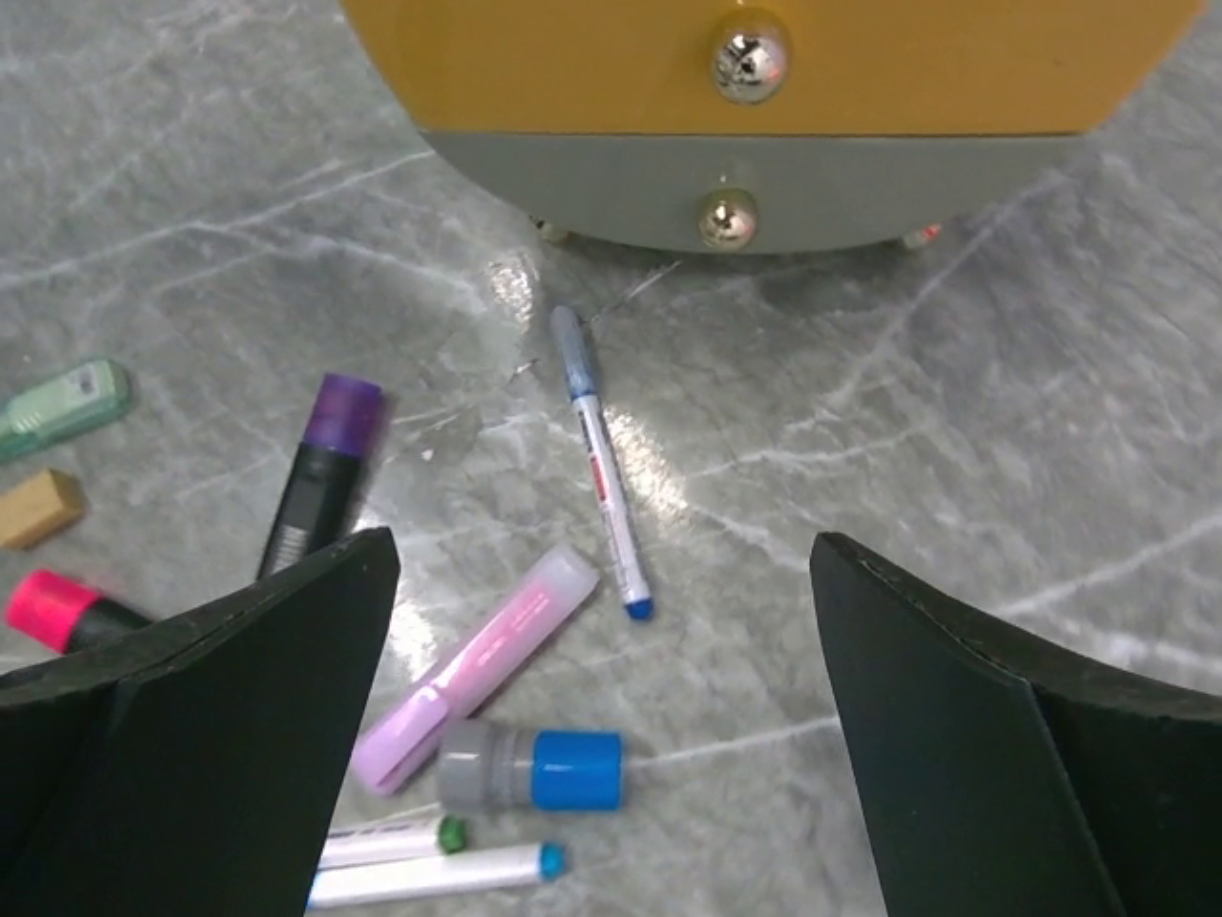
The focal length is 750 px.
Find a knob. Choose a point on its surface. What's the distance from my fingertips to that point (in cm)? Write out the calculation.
Where the fingertips would meet: pixel (598, 548), depth ≈ 14.9 cm
Knob: pixel (728, 218), depth ≈ 26.6 cm
Forward = object depth − fingertip depth = 26.6 − 14.9 = 11.7 cm
Right of the fingertips ≈ 4.2 cm
Down from the fingertips ≈ -10.2 cm
Distance = √(forward² + right² + down²) = √(11.7² + 4.2² + (-10.2)²) = 16.1 cm
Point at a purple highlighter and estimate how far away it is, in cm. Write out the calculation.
Pixel: (346, 419)
Edges: (291, 472), (353, 493)
Apparent size = √((353 − 291)² + (493 − 472)²) = 65 px
True size ≈ 2.6 cm
Depth = focal length × true size / apparent size = 750 × 2.6 / 65 = 30.0 cm
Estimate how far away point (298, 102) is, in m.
0.378
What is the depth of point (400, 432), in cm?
32.8
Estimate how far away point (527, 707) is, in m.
0.294
